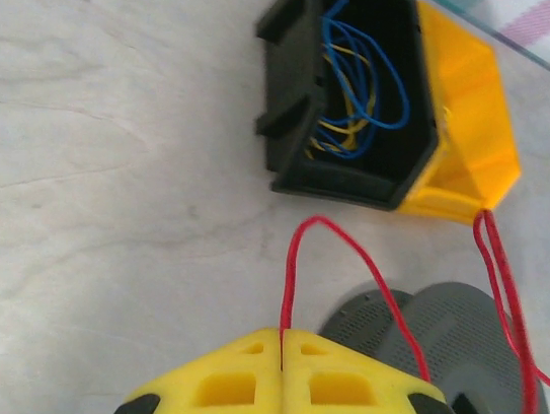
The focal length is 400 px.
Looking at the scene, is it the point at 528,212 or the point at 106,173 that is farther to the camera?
the point at 528,212

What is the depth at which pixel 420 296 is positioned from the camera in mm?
263

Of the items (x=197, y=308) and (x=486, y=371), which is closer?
(x=197, y=308)

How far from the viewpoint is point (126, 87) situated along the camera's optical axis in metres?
0.26

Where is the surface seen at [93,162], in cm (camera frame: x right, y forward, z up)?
(-10.8, 23.8, 2.6)

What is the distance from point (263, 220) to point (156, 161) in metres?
0.09

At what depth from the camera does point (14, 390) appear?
192 millimetres

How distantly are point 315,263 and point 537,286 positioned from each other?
1.134ft

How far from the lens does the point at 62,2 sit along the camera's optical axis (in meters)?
0.25

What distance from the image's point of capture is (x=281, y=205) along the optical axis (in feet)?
1.00

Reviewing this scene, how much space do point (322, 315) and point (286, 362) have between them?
0.23 meters

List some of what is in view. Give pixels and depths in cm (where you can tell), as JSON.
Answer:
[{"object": "black spool", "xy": [467, 332], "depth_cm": 28.0}, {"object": "cable", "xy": [290, 280]}]

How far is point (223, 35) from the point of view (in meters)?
0.32

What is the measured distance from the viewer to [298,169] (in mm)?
266

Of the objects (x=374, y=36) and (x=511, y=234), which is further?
(x=511, y=234)

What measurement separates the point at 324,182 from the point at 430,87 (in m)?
0.12

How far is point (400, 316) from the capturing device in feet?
0.82

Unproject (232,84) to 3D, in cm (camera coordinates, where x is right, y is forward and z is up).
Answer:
(-3.3, 30.8, 9.5)
